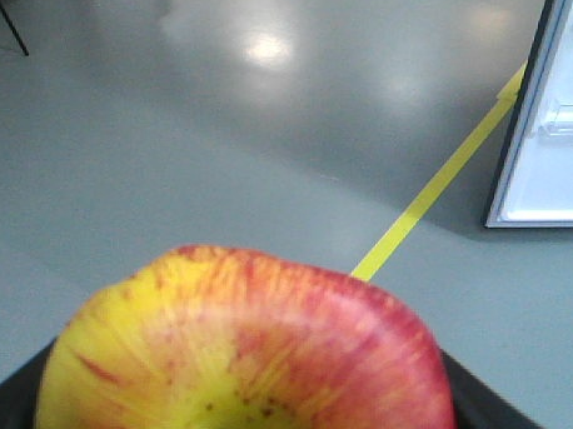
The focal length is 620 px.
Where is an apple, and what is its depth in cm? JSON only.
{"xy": [240, 398], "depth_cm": 8.7}
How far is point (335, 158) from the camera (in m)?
2.136
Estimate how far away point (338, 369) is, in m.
0.087
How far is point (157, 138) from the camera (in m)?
2.277
